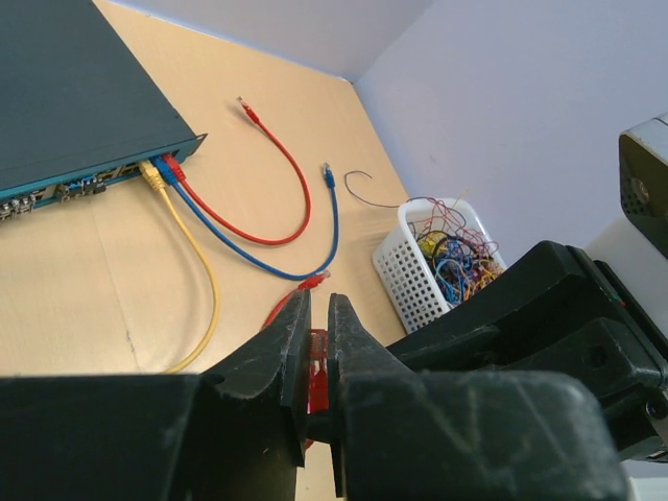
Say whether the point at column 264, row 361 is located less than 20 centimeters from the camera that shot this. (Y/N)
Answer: Y
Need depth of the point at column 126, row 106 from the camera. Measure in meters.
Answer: Around 0.415 meters.
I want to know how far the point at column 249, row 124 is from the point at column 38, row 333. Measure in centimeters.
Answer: Approximately 39.5 centimeters.
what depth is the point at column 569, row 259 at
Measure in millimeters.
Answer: It's roughly 152 millimeters from the lens.
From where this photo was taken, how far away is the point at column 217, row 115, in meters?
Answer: That's 0.561 meters.
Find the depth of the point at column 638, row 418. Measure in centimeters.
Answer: Approximately 13.6 centimeters.
